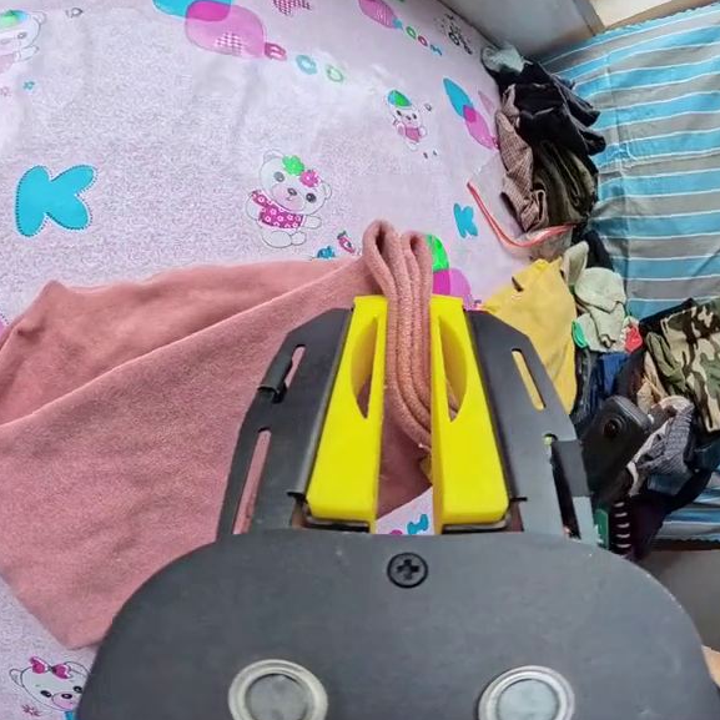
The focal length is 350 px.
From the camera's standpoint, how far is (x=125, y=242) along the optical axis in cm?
36.9

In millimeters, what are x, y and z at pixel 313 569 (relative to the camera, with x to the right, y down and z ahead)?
(-8, 36, 55)

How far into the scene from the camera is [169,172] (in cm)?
40.0

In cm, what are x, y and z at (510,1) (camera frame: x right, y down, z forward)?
(63.1, -153.8, 89.8)

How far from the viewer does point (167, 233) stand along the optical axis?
0.403m

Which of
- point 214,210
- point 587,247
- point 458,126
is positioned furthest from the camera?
point 587,247

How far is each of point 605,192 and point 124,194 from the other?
1.656 m

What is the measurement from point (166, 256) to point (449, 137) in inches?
32.08

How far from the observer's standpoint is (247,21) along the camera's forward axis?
457 millimetres

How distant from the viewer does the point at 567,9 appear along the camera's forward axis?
2.888 feet

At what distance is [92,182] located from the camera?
0.337 meters

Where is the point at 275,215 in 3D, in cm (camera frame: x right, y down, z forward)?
(-13.4, -21.7, 50.0)

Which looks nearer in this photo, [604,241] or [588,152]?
[588,152]

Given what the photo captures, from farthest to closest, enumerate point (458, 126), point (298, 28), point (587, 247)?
1. point (587, 247)
2. point (458, 126)
3. point (298, 28)

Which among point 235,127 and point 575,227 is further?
point 575,227

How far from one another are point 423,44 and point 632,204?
1.061 metres

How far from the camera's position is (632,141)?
101.2 cm

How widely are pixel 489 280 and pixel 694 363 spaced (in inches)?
36.82

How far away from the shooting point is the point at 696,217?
0.888m

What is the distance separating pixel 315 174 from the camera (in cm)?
54.8

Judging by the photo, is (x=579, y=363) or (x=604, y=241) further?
(x=604, y=241)

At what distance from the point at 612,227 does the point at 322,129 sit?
1301 millimetres

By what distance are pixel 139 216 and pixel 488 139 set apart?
3.604 ft
